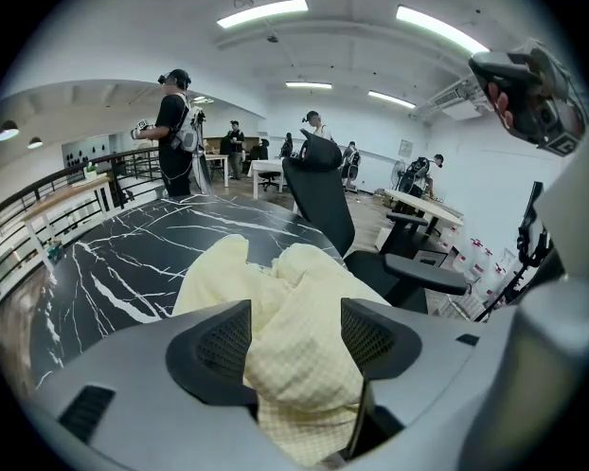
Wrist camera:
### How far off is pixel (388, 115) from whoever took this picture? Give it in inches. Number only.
146.3

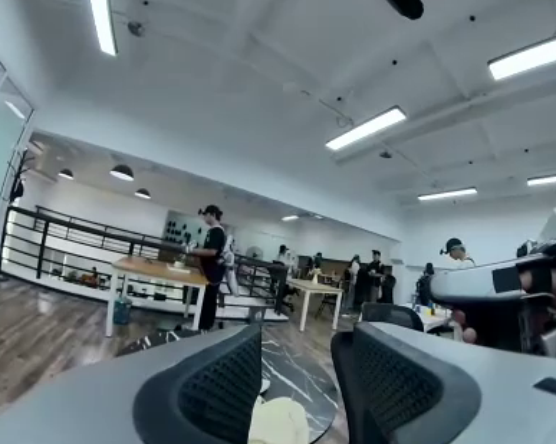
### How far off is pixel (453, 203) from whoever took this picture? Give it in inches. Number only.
193.3

